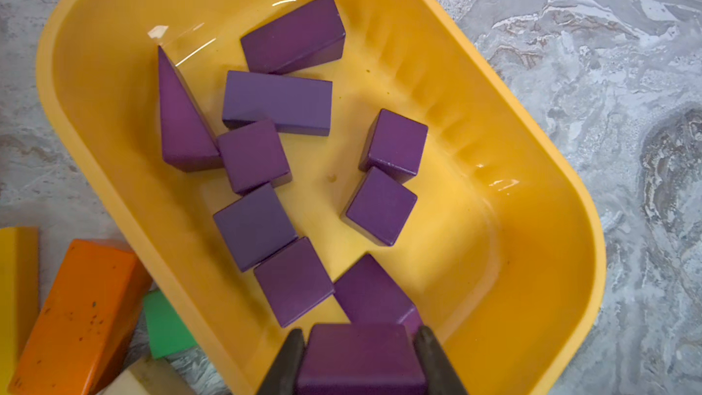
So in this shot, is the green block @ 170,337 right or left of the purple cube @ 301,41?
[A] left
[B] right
[A]
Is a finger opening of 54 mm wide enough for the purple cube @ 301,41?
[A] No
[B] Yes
[B]
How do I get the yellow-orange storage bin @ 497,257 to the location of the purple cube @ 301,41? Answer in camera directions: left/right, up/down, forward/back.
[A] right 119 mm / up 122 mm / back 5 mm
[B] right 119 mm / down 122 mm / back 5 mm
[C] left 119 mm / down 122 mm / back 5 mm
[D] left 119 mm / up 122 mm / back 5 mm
[D]
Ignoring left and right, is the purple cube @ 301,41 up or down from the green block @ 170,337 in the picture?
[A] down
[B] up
[B]
